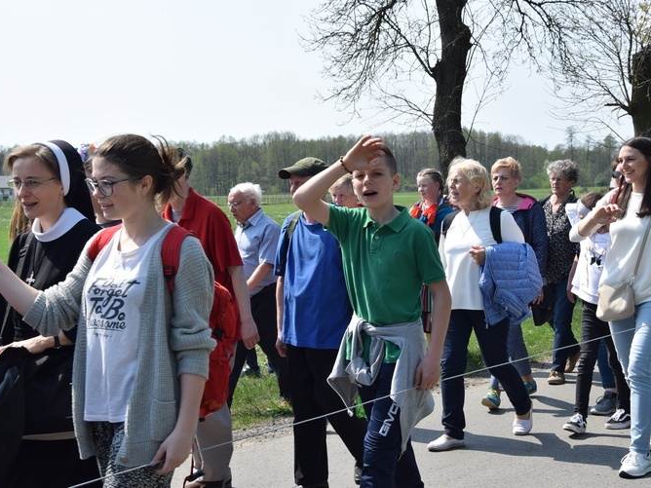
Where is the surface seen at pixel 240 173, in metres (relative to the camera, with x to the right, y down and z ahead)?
(-3.47, -2.86, 31.42)

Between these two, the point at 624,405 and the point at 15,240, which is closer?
the point at 15,240

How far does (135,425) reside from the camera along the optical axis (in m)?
2.64

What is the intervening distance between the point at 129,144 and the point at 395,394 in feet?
5.50

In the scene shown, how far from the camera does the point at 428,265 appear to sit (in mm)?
3675

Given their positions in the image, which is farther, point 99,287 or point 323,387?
point 323,387

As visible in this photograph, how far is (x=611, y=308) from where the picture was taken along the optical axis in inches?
199

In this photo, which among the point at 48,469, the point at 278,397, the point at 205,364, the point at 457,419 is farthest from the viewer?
the point at 278,397

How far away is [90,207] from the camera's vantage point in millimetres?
3503

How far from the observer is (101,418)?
275 cm

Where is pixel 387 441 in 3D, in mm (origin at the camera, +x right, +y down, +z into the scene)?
(290, 926, 3596)

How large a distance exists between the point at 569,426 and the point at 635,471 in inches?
34.9

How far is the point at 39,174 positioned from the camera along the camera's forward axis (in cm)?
326

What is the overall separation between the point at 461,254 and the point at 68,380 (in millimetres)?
3349

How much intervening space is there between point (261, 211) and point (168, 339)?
476 centimetres

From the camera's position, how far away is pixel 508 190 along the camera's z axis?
6.88m

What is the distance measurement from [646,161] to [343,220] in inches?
96.3

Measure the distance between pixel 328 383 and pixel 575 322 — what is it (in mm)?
7431

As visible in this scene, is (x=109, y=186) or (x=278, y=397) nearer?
(x=109, y=186)

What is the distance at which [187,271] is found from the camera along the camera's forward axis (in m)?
2.73

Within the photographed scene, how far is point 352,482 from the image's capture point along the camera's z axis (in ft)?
15.9

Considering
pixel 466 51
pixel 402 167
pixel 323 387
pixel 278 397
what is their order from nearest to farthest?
pixel 323 387 < pixel 278 397 < pixel 466 51 < pixel 402 167

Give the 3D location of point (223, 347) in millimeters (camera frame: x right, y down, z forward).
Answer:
(-402, 408, 3046)
